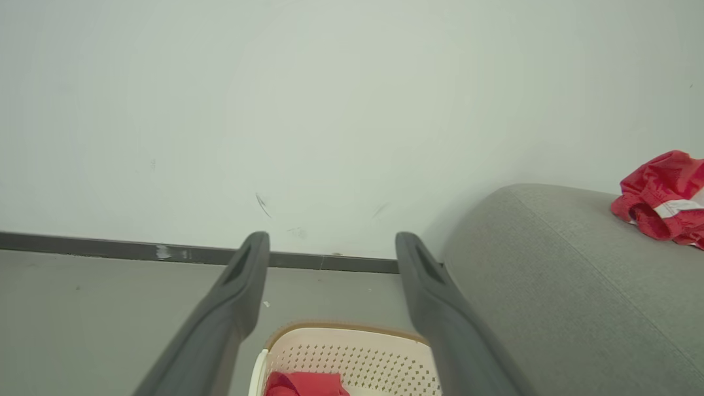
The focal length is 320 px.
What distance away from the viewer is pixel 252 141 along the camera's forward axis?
57.4 cm

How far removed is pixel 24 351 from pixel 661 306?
89.3 centimetres

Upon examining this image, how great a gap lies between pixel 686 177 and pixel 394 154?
440 millimetres

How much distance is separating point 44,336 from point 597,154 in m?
1.108

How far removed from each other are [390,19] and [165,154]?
17.56 inches

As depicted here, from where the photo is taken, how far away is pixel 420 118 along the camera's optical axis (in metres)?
0.602

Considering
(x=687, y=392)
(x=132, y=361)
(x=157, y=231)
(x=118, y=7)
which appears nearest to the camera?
(x=687, y=392)

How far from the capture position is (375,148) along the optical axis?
24.58 inches

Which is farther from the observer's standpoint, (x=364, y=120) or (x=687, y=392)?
(x=364, y=120)

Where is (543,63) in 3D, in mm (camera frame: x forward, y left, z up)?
(579, -343, 242)

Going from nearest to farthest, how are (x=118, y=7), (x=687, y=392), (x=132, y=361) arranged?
(x=687, y=392) → (x=118, y=7) → (x=132, y=361)

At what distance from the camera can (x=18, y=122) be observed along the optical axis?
0.481 m

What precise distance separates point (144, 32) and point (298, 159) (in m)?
0.310

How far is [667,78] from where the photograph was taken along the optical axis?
63.3 cm

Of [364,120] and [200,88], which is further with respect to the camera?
[364,120]

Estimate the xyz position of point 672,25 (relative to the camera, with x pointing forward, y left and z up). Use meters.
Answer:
(0.574, -0.587, 0.316)

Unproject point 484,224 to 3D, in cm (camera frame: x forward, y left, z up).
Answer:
(62.9, -25.5, -5.2)

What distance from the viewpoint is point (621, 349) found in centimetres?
38.6

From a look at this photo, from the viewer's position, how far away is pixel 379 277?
2.626 feet

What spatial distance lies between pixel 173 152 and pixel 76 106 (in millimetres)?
161

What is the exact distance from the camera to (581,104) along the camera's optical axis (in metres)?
0.636

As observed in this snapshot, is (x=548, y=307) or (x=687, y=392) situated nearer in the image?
(x=687, y=392)

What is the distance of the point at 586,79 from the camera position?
608 mm
